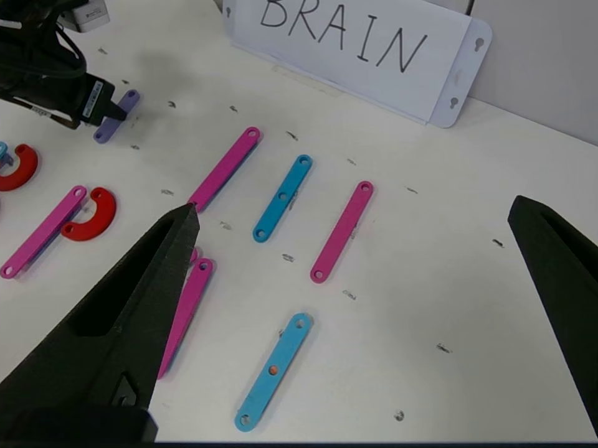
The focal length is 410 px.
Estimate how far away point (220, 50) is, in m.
0.56
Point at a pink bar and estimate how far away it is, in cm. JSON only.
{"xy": [35, 243], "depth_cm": 45.7}
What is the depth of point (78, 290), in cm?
44.4
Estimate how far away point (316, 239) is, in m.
0.44
